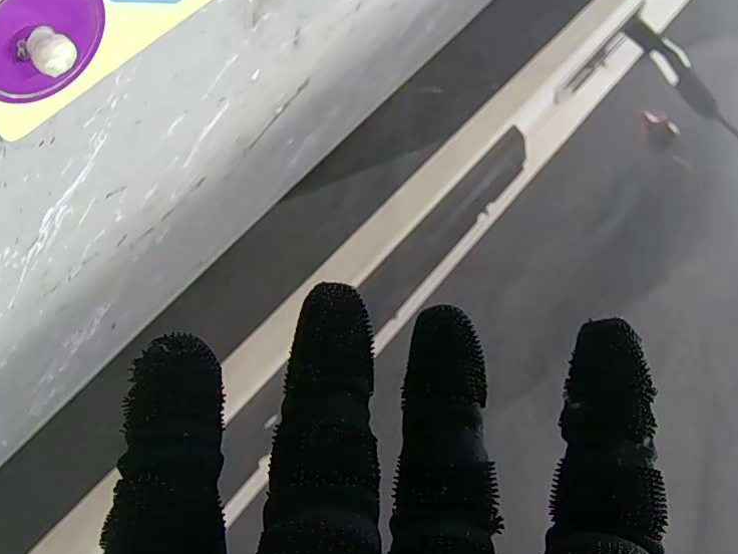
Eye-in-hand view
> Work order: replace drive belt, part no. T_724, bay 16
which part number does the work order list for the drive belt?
The drive belt's part number is T_724.
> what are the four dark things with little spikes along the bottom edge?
The gripper's fingers
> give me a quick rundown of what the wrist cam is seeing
Four black, bristly gripper fingers reach up from the bottom of the frame over a grey surface. A pale rail with slots in it runs diagonally across the middle, next to a scuffed light grey surface. In the top left corner there's a round purple item with a whitish lump on it, sitting on something yellow.
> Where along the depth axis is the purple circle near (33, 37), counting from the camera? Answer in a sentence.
The depth of the purple circle near (33, 37) is 0.191 meters.
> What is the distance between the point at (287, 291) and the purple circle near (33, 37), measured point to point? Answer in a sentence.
From the point at (287, 291) to the purple circle near (33, 37) it is 0.358 meters.
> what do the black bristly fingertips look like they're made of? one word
Rubber
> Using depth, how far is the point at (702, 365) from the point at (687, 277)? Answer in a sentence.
distance from the point at (702, 365) to the point at (687, 277) is roughly 0.113 meters
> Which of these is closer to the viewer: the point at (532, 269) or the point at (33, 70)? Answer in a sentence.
For the point at (532, 269) versus the point at (33, 70), closer to the camera is the point at (33, 70).
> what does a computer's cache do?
It keeps frequently used data close at hand so it can be fetched faster.
